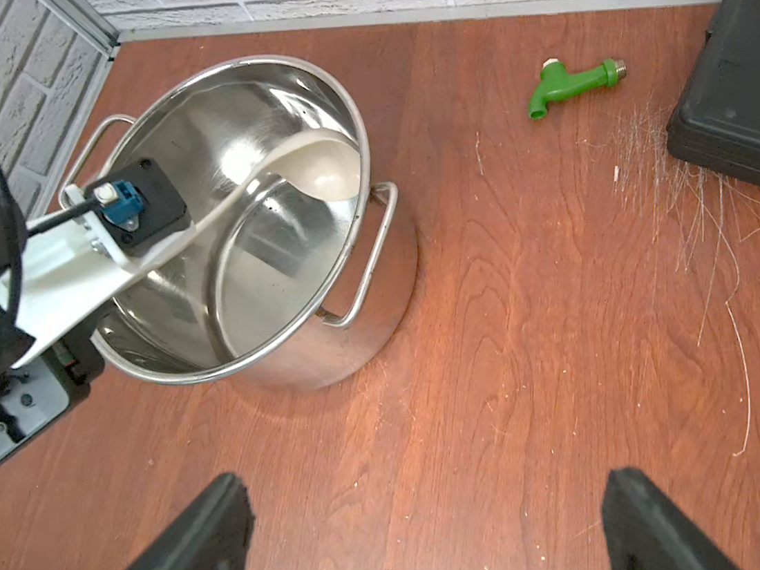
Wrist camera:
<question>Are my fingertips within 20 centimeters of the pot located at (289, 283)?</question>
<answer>no</answer>
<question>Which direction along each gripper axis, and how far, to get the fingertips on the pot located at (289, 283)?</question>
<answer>16.0 centimeters to the left, then 18.6 centimeters down, then 37.3 centimeters forward</answer>
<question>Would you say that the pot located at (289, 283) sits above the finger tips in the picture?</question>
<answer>yes</answer>
